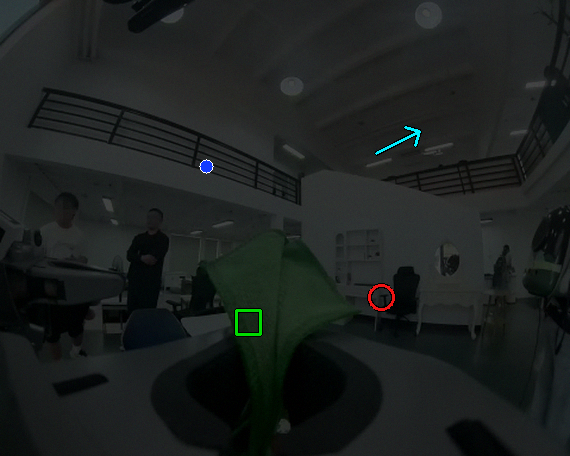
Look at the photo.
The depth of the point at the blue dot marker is 3.33 metres.
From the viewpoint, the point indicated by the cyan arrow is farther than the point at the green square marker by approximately 5.22 metres.
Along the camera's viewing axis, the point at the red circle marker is 2.89 metres out.
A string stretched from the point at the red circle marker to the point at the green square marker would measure 3.51 metres.
